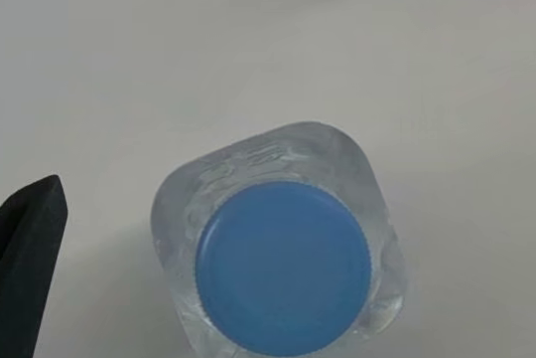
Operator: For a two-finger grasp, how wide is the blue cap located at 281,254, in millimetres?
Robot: 31 mm
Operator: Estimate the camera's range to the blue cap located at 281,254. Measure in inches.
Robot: 4.5 in
